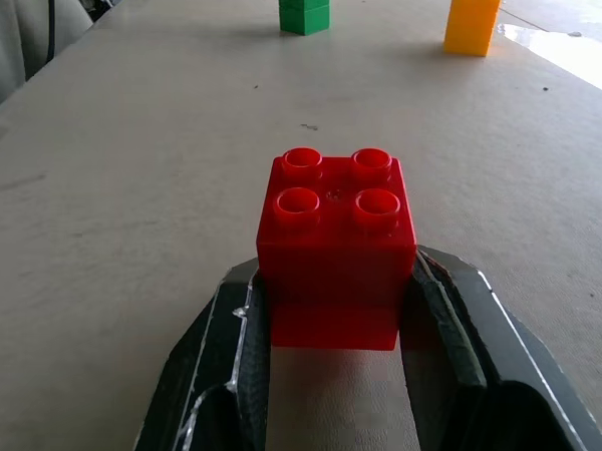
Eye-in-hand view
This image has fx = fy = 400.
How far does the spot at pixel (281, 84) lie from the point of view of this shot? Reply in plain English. Depth: 9.2 in.
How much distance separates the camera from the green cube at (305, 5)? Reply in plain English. 11.6 in from the camera.
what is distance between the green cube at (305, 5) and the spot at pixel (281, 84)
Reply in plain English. Around 4.0 in.
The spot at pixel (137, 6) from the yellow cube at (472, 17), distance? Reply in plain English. Somewhere around 13.0 in.
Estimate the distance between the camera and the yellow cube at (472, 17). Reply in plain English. Roughly 9.9 in.
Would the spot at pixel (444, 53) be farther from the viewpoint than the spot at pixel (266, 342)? Yes.
